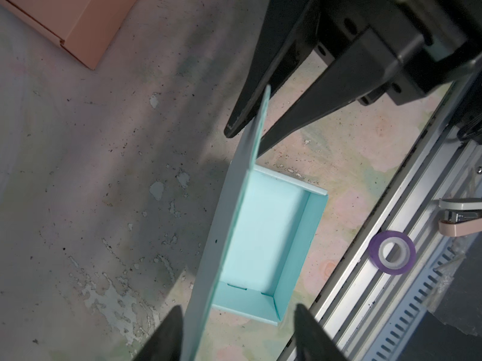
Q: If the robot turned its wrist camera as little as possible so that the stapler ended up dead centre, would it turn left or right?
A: right
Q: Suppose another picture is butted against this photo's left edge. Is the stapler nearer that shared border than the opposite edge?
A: no
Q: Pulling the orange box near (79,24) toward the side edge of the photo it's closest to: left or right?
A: left
